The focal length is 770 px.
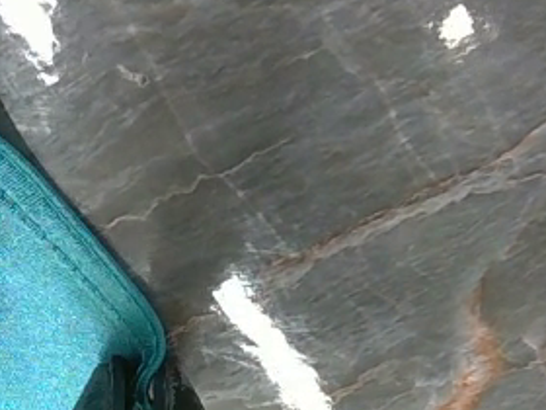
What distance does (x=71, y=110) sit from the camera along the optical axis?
11.0 centimetres

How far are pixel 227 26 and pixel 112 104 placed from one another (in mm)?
20

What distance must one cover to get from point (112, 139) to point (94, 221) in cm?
1.6

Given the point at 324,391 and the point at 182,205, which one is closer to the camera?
the point at 182,205

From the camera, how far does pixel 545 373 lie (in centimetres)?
15.3

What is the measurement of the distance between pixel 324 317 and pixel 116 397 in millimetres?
42

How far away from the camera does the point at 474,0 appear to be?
0.347ft

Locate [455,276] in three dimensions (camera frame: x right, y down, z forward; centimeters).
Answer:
(3.0, 1.2, 13.6)

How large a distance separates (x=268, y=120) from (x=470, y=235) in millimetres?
40

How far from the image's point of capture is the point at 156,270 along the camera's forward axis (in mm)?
130

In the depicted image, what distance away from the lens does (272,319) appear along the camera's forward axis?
0.457 ft

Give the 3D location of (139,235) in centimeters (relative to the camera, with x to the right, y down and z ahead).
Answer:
(-2.2, 0.5, 12.5)

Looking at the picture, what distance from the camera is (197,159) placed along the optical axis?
0.12 metres

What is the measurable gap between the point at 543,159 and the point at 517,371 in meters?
0.05

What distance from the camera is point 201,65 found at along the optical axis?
0.353 ft

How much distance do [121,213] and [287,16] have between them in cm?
4.1

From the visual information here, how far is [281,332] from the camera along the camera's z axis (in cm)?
14.2

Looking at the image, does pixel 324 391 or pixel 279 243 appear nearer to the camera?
pixel 279 243

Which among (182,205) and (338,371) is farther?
(338,371)

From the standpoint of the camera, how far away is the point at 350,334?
0.14 m

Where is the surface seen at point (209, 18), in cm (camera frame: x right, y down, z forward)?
(-0.9, -2.5, 10.4)
